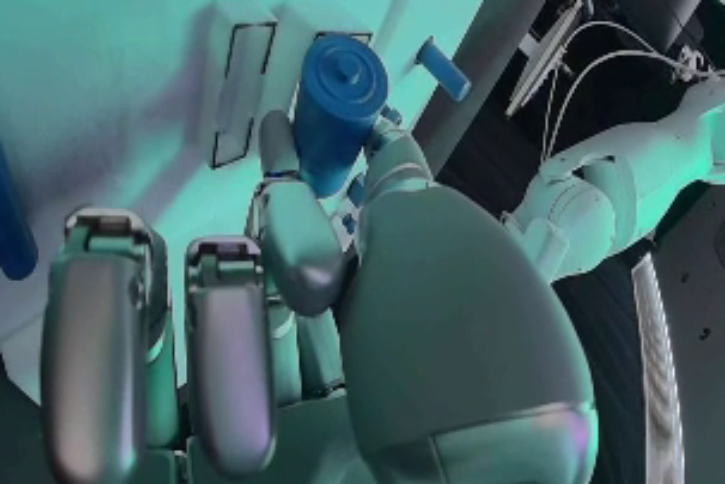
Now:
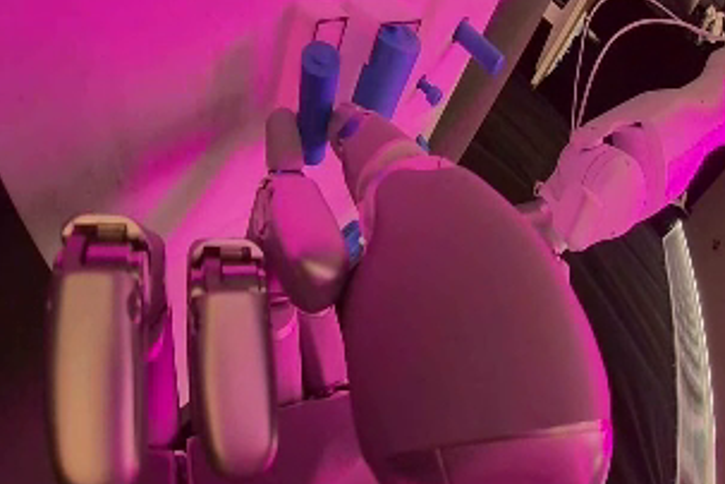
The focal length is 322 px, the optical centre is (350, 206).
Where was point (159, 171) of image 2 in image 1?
[62, 186]
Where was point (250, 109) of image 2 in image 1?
[166, 122]
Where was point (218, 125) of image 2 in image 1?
[128, 139]
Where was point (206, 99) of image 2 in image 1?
[111, 109]
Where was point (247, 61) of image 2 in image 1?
[158, 67]
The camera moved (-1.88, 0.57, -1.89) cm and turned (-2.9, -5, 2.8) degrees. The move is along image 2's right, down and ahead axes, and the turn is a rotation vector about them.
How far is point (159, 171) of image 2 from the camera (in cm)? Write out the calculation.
Same point in image 1: (62, 186)
Lens distortion: too large to triangulate
Estimated depth: about 11.4 cm
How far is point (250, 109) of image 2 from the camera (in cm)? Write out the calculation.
Same point in image 1: (166, 122)
Lens distortion: too large to triangulate
Estimated depth: about 13.5 cm
